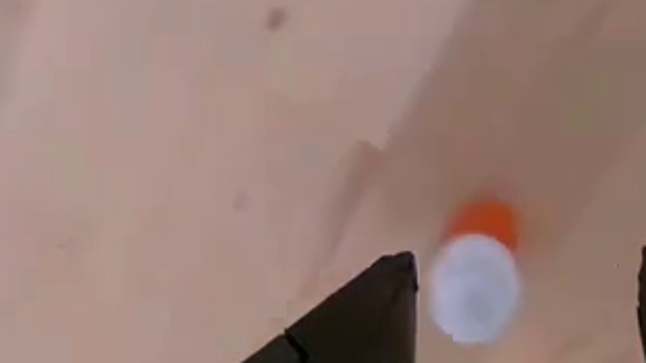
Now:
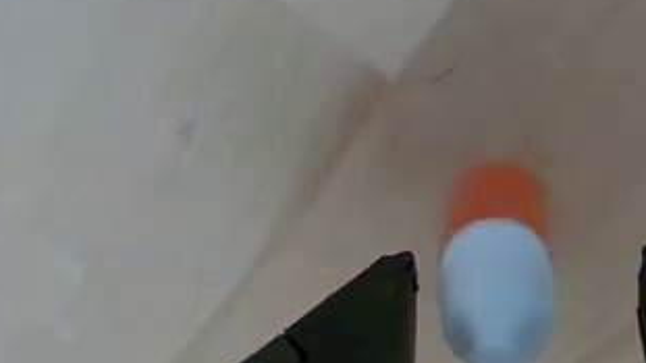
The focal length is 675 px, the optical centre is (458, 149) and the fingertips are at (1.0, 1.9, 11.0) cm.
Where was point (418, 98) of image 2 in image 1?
[405, 159]
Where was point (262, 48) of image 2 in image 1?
[285, 137]
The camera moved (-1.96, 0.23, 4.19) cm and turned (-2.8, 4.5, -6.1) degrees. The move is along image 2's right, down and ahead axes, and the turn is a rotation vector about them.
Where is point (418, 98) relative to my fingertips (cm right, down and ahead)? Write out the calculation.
In image 1: (405, 159)
Lens distortion: small
With the camera's turn undone = (405, 159) rotated by (2.8, -4.5, 6.1) degrees = (352, 117)
Shift in x = 352 - 418 = -66 px
Pixels from centre = 352 - 458 = -106 px
Depth = (focal length · move right - pixels from centre · move ahead) / shift = (675 · (-1.96) - (-106) · 4.19) / (-66) = (-1323 - (-444.14)) / (-66) = -878.86 / (-66) = 13.3 cm
Right of the camera = (x - centre x) · depth / focal length = (418 - 458) · 13.3 / 675 = -0.8 cm
Down from the camera = (y - centre y) · depth / focal length = (98 - 149) · 13.3 / 675 = -1.0 cm
Offset = (right, down, depth) - fingertips = (-0.8, -1.0, 13.3) - (1.0, 1.9, 11.0) = (-1.8, -2.9, 2.3) cm
Between the fingers? no
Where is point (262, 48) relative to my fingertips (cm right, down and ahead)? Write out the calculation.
In image 1: (285, 137)
Lens distortion: small
With the camera's turn undone = (285, 137) rotated by (2.8, -4.5, 6.1) degrees = (231, 82)
Shift in y = 82 - 48 = 34 px
Pixels from centre = 82 - 149 = -67 px
Depth = (focal length · move down - pixels from centre · move ahead) / shift = (675 · 0.23 - (-67) · 4.19) / 34 = (155.25 - (-280.73)) / 34 = 435.98 / 34 = 12.8 cm
Right of the camera = (x - centre x) · depth / focal length = (262 - 458) · 12.8 / 675 = -3.7 cm
Down from the camera = (y - centre y) · depth / focal length = (48 - 149) · 12.8 / 675 = -1.9 cm
Offset = (right, down, depth) - fingertips = (-3.7, -1.9, 12.8) - (1.0, 1.9, 11.0) = (-4.7, -3.8, 1.8) cm
Between the fingers? no
